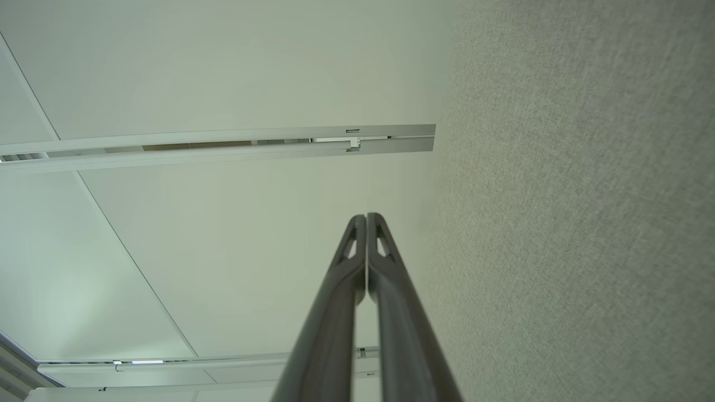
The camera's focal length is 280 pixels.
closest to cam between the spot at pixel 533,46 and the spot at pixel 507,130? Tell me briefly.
That's the spot at pixel 533,46.

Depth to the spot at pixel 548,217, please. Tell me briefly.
It's 17.7 centimeters away.

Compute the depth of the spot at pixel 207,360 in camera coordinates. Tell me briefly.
Close to 123.8 centimeters.

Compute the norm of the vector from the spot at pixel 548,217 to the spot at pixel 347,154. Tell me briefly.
My estimate is 60.6 centimeters.

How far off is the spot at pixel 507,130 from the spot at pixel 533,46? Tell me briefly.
About 6.0 centimeters apart.

